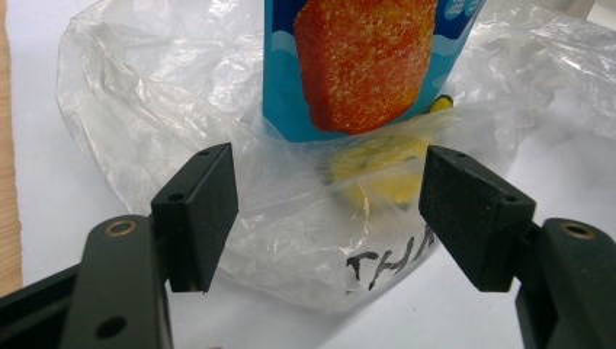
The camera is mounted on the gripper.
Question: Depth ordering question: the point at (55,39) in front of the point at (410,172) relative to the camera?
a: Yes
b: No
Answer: b

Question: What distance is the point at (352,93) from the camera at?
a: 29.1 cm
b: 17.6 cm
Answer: b

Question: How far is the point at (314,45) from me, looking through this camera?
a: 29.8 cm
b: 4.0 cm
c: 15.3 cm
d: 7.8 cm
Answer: c

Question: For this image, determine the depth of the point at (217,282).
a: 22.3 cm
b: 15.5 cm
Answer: b

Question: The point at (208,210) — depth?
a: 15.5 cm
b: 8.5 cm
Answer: b

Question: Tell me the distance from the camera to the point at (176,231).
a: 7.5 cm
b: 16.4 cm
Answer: a

